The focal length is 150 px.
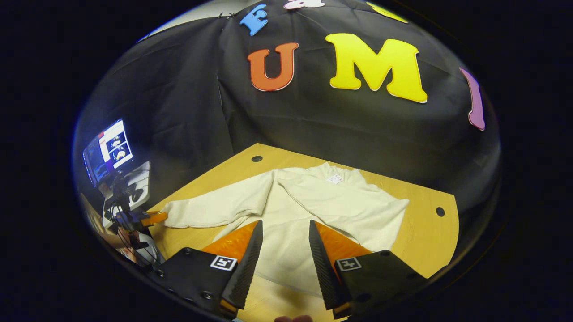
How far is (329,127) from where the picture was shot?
55.6 cm

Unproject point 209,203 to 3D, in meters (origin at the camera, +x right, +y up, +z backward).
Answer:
(-0.264, -0.149, -0.423)

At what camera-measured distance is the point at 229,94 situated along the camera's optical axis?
76.9 cm

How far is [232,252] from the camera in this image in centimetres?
8.1

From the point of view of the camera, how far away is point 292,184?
49.6 cm

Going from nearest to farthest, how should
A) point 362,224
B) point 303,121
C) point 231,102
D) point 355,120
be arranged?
point 362,224
point 355,120
point 303,121
point 231,102

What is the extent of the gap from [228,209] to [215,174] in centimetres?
27.1

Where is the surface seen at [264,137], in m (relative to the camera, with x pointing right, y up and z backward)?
(-0.130, 0.181, -0.809)

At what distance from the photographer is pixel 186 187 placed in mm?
499

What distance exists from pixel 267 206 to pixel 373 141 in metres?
0.461

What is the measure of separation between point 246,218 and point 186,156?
31.50 inches

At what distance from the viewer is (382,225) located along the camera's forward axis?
11.48 inches

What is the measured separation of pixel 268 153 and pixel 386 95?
0.620m

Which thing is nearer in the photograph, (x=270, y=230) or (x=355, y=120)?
(x=270, y=230)

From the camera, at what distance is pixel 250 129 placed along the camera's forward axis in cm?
84.0

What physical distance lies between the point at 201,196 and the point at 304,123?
543mm

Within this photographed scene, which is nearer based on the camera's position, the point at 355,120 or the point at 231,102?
the point at 355,120

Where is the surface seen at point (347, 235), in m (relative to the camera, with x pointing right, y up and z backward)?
(0.144, -0.193, -0.286)

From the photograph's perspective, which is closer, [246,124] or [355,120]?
[355,120]

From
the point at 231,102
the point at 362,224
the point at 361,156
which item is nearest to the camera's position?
the point at 362,224

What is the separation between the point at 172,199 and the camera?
42.4 cm

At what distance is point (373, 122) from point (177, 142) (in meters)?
1.118

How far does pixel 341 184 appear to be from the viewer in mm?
478
